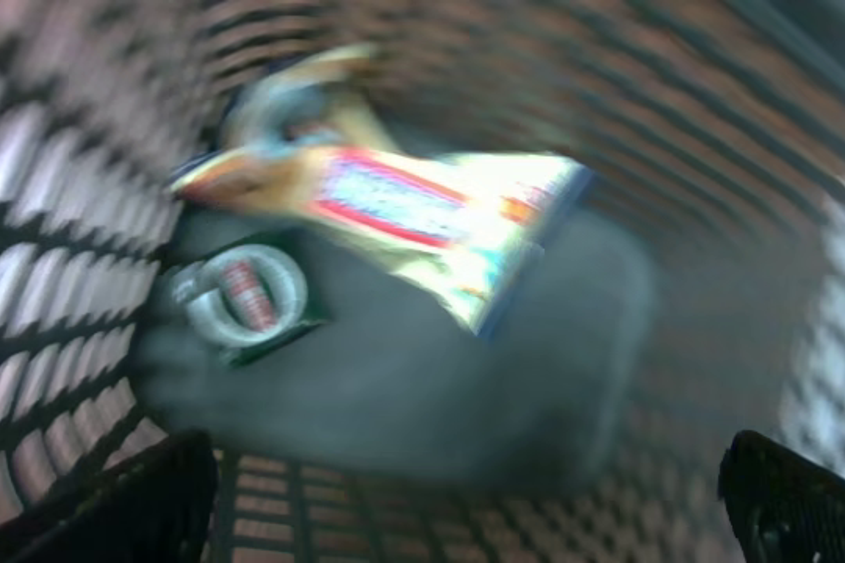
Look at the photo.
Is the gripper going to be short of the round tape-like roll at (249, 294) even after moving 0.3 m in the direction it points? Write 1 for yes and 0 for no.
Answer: 0
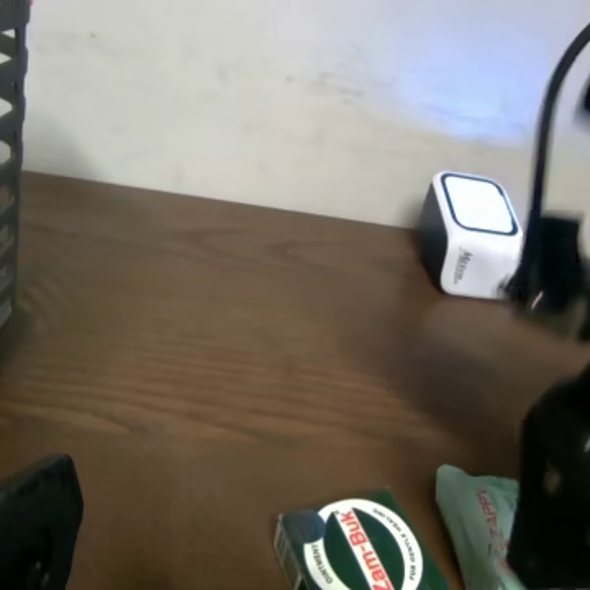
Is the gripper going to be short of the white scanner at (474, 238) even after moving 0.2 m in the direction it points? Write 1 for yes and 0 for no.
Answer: 1
